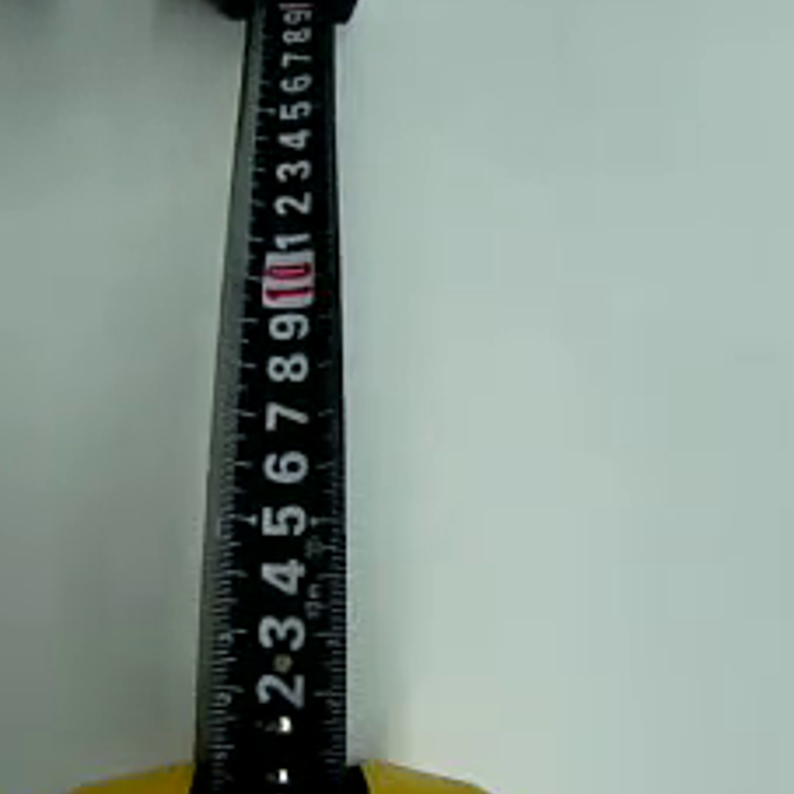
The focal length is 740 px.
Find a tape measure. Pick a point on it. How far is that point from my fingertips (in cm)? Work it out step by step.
Where the fingertips would meet: at (314, 753), depth ≈ 12.5 cm
Tape measure: at (271, 676), depth ≈ 11.8 cm
Forward = object depth - fingertip depth = 11.8 - 12.5 = -0.7 cm
Right of the fingertips ≈ -0.8 cm
Down from the fingertips ≈ -1.8 cm
Distance = √(forward² + right² + down²) = √((-0.7)² + (-0.8)² + (-1.8)²) = 2.1 cm
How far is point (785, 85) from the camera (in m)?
0.196
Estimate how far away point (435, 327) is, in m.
0.161
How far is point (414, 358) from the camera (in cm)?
15.9
